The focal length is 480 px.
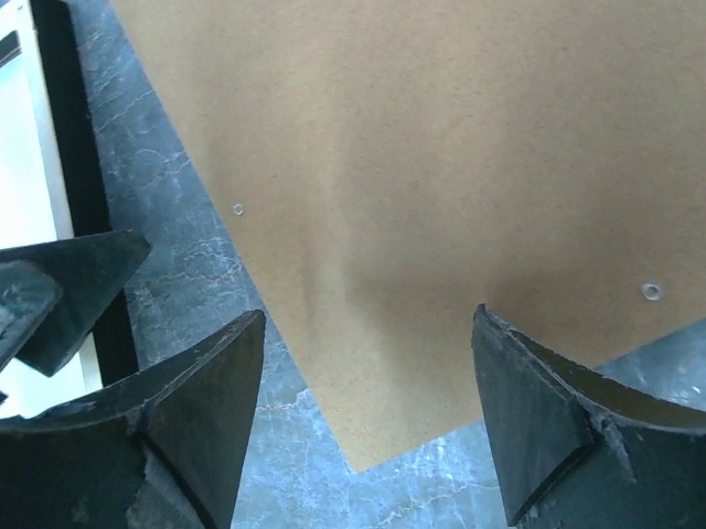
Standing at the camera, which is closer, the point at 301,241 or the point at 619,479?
the point at 619,479

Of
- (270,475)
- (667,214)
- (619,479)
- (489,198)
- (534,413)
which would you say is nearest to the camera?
(619,479)

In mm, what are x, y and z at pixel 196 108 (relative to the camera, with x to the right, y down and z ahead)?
(-68, -69, 212)

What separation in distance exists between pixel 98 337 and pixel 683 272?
0.810ft

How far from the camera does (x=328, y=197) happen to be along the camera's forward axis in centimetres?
18.1

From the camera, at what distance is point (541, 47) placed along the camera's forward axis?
0.139 m

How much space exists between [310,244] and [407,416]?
7.4 centimetres

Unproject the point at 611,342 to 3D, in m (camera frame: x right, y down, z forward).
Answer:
(0.076, 0.023, 0.136)

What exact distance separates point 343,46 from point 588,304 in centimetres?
12.1

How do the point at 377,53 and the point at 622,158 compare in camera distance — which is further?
the point at 377,53

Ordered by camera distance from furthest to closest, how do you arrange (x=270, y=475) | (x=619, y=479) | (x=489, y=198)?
1. (x=270, y=475)
2. (x=489, y=198)
3. (x=619, y=479)

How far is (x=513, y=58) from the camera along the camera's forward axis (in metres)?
0.144

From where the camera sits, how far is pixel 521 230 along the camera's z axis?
0.147 meters

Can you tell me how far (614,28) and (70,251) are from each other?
0.219 m

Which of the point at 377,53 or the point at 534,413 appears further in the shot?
the point at 377,53

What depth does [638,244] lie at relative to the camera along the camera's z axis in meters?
0.131

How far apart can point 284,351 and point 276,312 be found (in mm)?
16

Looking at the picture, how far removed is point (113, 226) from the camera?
0.825 feet

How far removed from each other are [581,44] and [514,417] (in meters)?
0.106

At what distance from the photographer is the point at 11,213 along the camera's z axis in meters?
0.299

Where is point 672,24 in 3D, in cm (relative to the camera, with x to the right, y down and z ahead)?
(8.5, -6.4, 12.3)

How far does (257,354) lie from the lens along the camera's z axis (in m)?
0.139

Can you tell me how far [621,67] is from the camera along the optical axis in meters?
0.129
